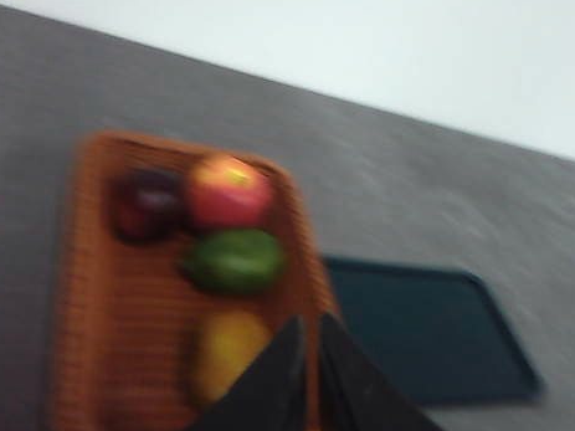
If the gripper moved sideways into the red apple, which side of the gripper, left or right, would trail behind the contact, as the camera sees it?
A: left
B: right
B: right

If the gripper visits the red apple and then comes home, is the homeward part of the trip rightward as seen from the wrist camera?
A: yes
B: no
A: yes

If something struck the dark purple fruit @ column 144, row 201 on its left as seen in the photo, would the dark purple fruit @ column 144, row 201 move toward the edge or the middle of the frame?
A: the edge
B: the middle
B: the middle

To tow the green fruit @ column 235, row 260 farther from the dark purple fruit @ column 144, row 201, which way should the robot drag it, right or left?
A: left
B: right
B: right

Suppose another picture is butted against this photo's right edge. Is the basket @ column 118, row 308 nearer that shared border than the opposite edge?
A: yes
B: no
B: no

